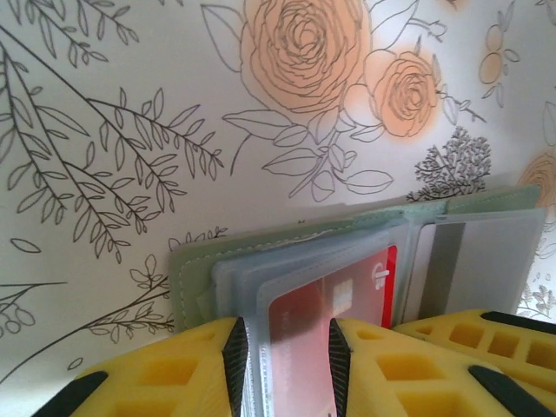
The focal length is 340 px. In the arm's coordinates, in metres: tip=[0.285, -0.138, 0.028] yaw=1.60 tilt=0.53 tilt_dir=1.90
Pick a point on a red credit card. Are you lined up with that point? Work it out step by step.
Red credit card: pixel (334, 291)
Spot straight below the gripper: (286, 332)
Error right in the image: about 0.018 m
Error up in the image: about 0.006 m
Image right, in the arm's axes = (cos(yaw), sin(yaw)) = (cos(1.60), sin(1.60)) = (-0.029, 1.000)
Image up, in the arm's axes = (-sin(yaw), cos(yaw)) = (-1.000, -0.029)
Move = error right * image right + error up * image up = 0.018 * (-0.029, 1.000) + 0.006 * (-1.000, -0.029) = (-0.007, 0.018) m
Goal = tip + move = (0.285, -0.138) + (-0.007, 0.018) = (0.278, -0.120) m
Length of the move = sqrt((-0.007)^2 + 0.018^2) = 0.019 m
Lined up (within 0.02 m)? 0.019 < 0.02, so yes
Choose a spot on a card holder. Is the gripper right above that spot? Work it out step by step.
Card holder: pixel (195, 270)
Spot straight below the gripper: (286, 332)
Error right in the image: about -0.019 m
Error up in the image: about 0.018 m
Image right, in the arm's axes = (cos(yaw), sin(yaw)) = (cos(1.60), sin(1.60)) = (-0.029, 1.000)
Image up, in the arm's axes = (-sin(yaw), cos(yaw)) = (-1.000, -0.029)
Move = error right * image right + error up * image up = -0.019 * (-0.029, 1.000) + 0.018 * (-1.000, -0.029) = (-0.017, -0.020) m
Goal = tip + move = (0.285, -0.138) + (-0.017, -0.020) = (0.268, -0.158) m
Length of the move = sqrt((-0.017)^2 + (-0.020)^2) = 0.026 m
Lined up (within 0.02 m)? 0.026 >= 0.02, so no
